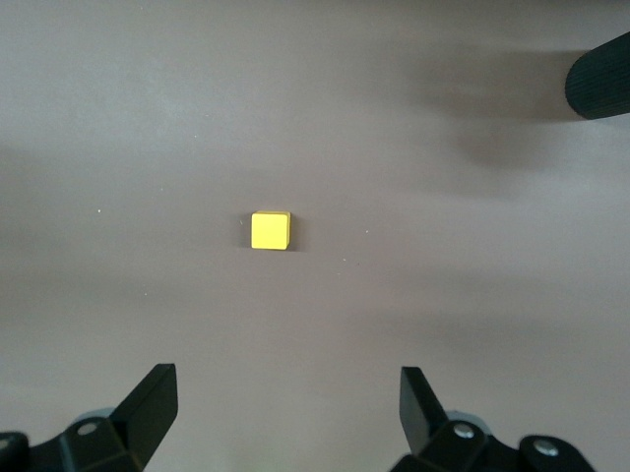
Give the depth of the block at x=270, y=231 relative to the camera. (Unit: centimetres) About 53.1 cm from the camera.
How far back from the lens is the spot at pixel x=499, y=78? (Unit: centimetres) Approximately 53.7 cm.
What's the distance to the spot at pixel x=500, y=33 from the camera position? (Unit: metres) The camera is 0.527 m from the spot at pixel x=500, y=33.
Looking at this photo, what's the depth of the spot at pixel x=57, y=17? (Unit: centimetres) Estimated at 53.3 cm.
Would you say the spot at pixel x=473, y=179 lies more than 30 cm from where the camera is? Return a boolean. True
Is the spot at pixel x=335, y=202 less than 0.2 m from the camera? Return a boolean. False
